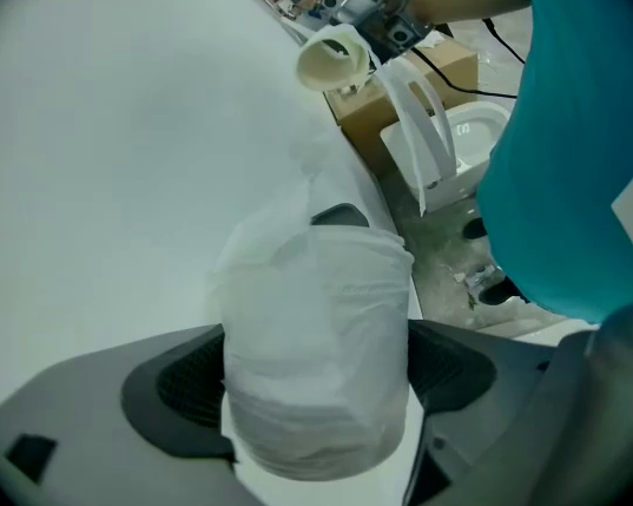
- Range to the surface at column 378, row 178, in millimetres? Tell me briefly.
- Estimated at 1047 millimetres.
- distance from camera to the surface at column 184, row 207, in millimetres? Tell me briefly.
- Roughly 113 millimetres from the viewpoint.
- What's the range from the camera to the surface at column 241, row 136, in millimetres? Tell me briefly.
- It's roughly 186 millimetres from the lens.
